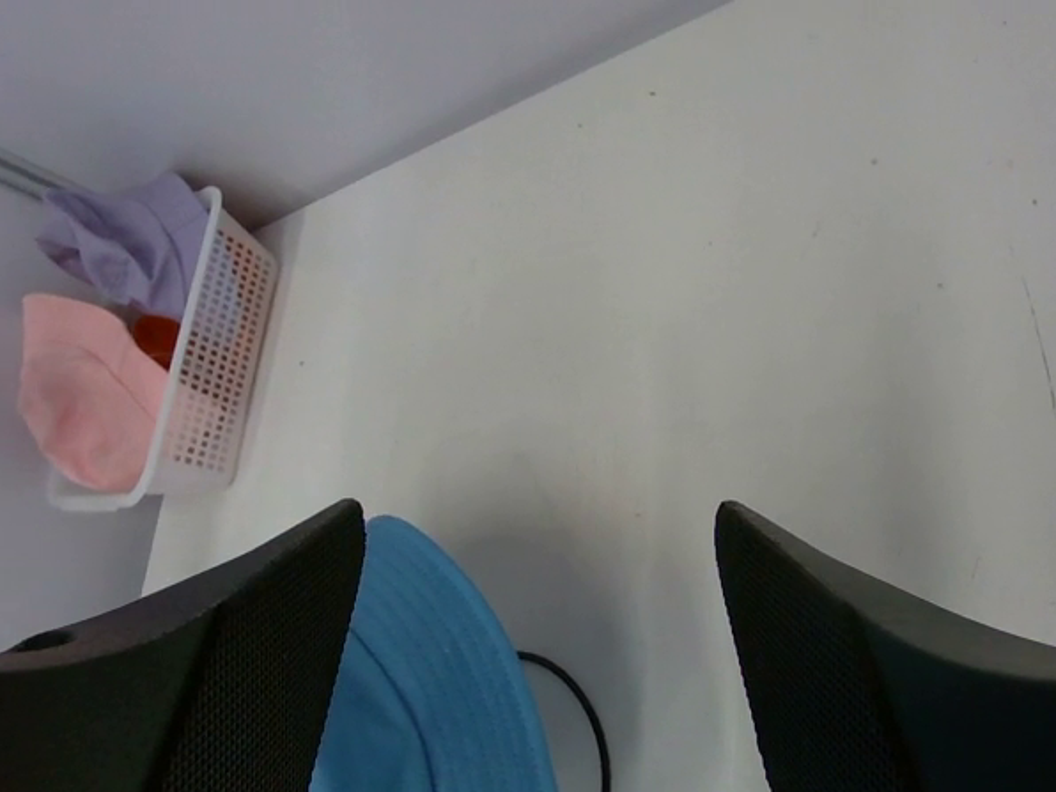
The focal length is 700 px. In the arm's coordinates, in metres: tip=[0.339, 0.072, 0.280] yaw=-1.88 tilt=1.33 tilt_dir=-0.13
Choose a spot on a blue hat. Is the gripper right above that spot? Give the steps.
Blue hat: pixel (434, 757)
Going straight down, the gripper lands at: (860, 620)
Error right in the image ≈ -0.123 m
Error up in the image ≈ -0.057 m
Image right, in the arm's axes = (cos(yaw), sin(yaw)) = (cos(-1.88), sin(-1.88)) = (-0.304, -0.953)
Image up, in the arm's axes = (-sin(yaw), cos(yaw)) = (0.953, -0.304)
Move = error right * image right + error up * image up = -0.123 * (-0.304, -0.953) + (-0.057) * (0.953, -0.304) = (-0.017, 0.135) m
New position = tip + move = (0.339, 0.072) + (-0.017, 0.135) = (0.322, 0.207) m
Distance to move = sqrt((-0.017)^2 + 0.135^2) = 0.136 m
Lined up (within 0.02 m)? 0.136 >= 0.02, so no
